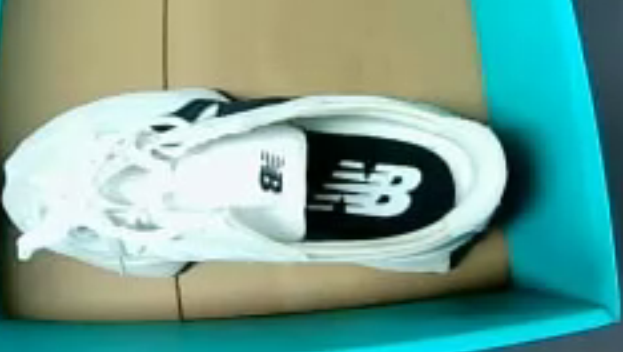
[request] In a Ken Burns effect going from the tongue to the black insole, does the view drift left or right?
[reply] right
[request] If the robot finishes with the shoe and moves on to the tongue, is its sideways motion in the image to the right or left?
[reply] right
[request] Facing the camera, which way do I nudge the black insole so it gets nearer the shoe, my left or right?
[reply] right
